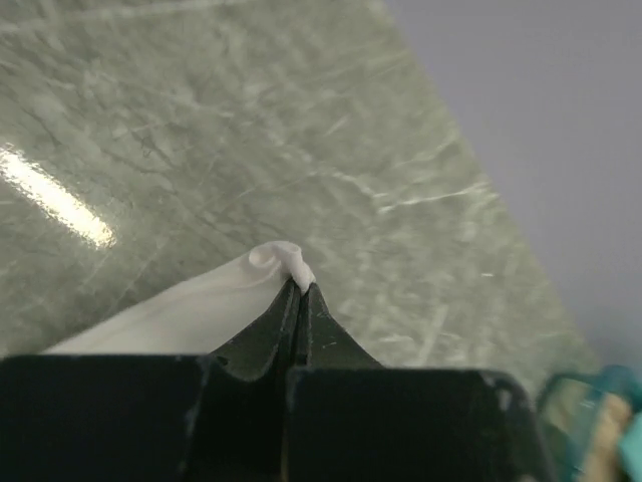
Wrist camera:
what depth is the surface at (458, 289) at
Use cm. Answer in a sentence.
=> From where the picture was taken, the surface at (458, 289) is about 46.0 cm away.
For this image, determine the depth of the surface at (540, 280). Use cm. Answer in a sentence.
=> The surface at (540, 280) lies at roughly 56.7 cm from the camera.
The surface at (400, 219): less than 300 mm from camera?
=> No
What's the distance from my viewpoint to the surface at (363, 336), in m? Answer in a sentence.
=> Along the camera's viewing axis, the surface at (363, 336) is 0.377 m out.
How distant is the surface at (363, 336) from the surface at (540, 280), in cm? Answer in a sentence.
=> Measured in 3D, the distance from the surface at (540, 280) to the surface at (363, 336) is 33.9 cm.
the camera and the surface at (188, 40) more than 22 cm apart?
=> Yes
